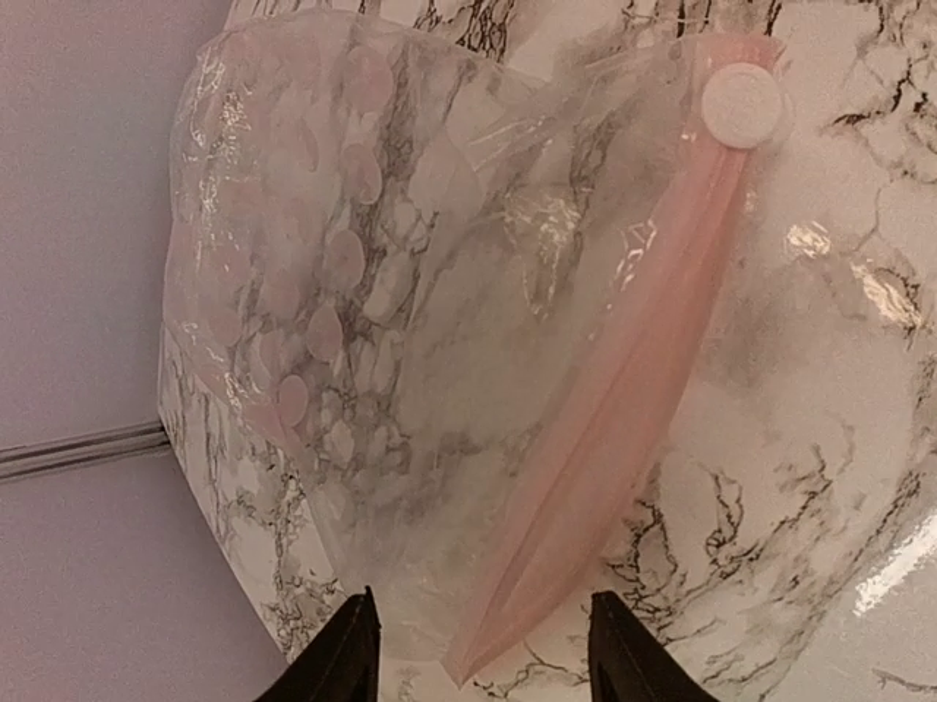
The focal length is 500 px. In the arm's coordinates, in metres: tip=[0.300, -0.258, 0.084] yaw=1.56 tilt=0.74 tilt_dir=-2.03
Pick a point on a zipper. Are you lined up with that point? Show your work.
Zipper: at (741, 106)
Going straight down, the gripper lands at: (634, 496)
Offset right in the image ≈ 0.035 m
Offset up in the image ≈ 0.119 m
Image right, in the arm's axes = (cos(yaw), sin(yaw)) = (cos(1.56), sin(1.56)) = (0.011, 1.000)
Image up, in the arm's axes = (-sin(yaw), cos(yaw)) = (-1.000, 0.011)
Move = offset right × image right + offset up × image up = 0.035 × (0.011, 1.000) + 0.119 × (-1.000, 0.011) = (-0.119, 0.036) m
Target = tip + move = (0.300, -0.258) + (-0.119, 0.036) = (0.181, -0.222) m
Distance to move = √((-0.119)² + 0.036²) = 0.124 m
Lined up (within 0.02 m)? 0.124 ≥ 0.02, so no
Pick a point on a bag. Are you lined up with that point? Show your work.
Bag: at (441, 335)
Going straight down, the gripper lands at: (634, 496)
Offset right in the image ≈ -0.084 m
Offset up in the image ≈ 0.049 m
Image right, in the arm's axes = (cos(yaw), sin(yaw)) = (cos(1.56), sin(1.56)) = (0.011, 1.000)
Image up, in the arm's axes = (-sin(yaw), cos(yaw)) = (-1.000, 0.011)
Move = offset right × image right + offset up × image up = -0.084 × (0.011, 1.000) + 0.049 × (-1.000, 0.011) = (-0.050, -0.083) m
Target = tip + move = (0.300, -0.258) + (-0.050, -0.083) = (0.250, -0.341) m
Distance to move = √((-0.050)² + (-0.083)²) = 0.097 m
Lined up (within 0.02 m)? 0.097 ≥ 0.02, so no
